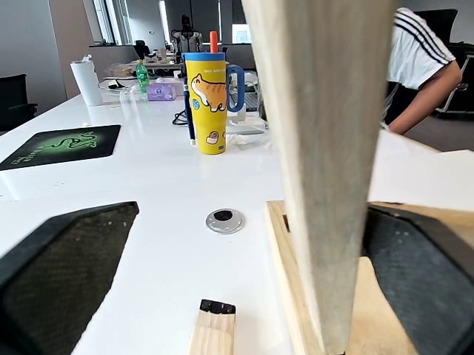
Q1. Which would be less likely to stick out past the edges of a small coaster if placed on it, the yellow cup @ (208, 72) or the metal grommet @ (226, 221)?
1) the metal grommet
2) the yellow cup
A1. 1) the metal grommet

Q2. To describe the metal grommet @ (226, 221) compared to the yellow cup @ (208, 72) in real life, which word is accurate, smaller or bigger?
1) smaller
2) bigger
A2. 1) smaller

